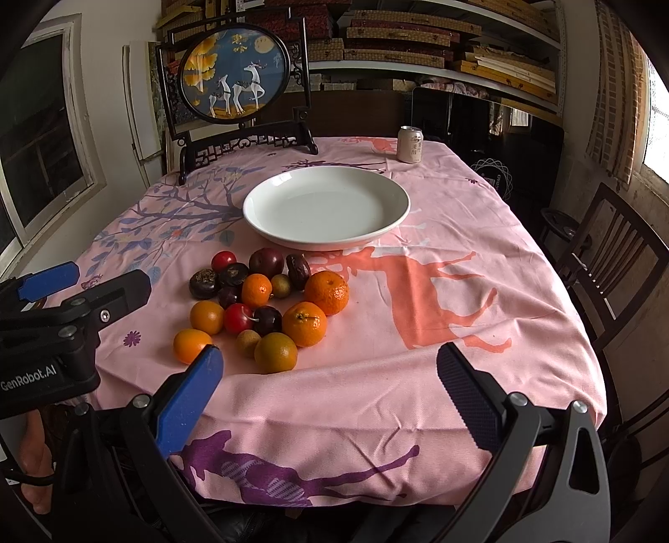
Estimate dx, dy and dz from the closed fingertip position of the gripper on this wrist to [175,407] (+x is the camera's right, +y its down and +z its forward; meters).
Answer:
(-0.052, 0.008, -0.065)

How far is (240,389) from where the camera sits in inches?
6.96

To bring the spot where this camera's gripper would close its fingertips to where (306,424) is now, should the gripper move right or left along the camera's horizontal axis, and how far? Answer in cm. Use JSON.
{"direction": "left", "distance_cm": 2.0}

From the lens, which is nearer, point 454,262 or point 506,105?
point 454,262

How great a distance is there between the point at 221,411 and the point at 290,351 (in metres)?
0.08

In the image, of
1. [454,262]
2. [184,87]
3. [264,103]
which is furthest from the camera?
[264,103]

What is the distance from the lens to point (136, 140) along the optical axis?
1.07 metres

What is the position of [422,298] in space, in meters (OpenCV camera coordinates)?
(0.101, 0.029, 0.271)

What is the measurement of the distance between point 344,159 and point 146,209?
20.09 inches

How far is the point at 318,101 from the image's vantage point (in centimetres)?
115.2

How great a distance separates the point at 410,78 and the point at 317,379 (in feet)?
5.15

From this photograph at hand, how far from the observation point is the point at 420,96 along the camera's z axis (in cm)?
100.2

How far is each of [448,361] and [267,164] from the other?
0.63m

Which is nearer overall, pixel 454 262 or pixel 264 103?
pixel 454 262

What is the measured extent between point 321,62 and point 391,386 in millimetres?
1471

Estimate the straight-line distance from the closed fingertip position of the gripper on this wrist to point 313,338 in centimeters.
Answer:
9.8

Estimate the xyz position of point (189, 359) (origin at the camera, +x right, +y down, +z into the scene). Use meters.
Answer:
(-0.128, 0.078, 0.196)

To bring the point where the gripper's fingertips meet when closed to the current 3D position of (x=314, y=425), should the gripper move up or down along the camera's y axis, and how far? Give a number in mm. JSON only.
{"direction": "down", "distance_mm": 78}

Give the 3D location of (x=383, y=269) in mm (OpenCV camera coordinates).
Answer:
(63, -4, 308)

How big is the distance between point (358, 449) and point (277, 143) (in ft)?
2.47

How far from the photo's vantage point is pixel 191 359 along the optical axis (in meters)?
0.20

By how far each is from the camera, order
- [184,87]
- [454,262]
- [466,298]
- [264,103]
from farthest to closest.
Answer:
[264,103] > [184,87] > [454,262] > [466,298]

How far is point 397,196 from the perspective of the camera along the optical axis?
1.305 ft

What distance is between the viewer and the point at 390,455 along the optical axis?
0.15 meters

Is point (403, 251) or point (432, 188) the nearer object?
point (403, 251)

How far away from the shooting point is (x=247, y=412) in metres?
0.17

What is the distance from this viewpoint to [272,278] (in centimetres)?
27.6
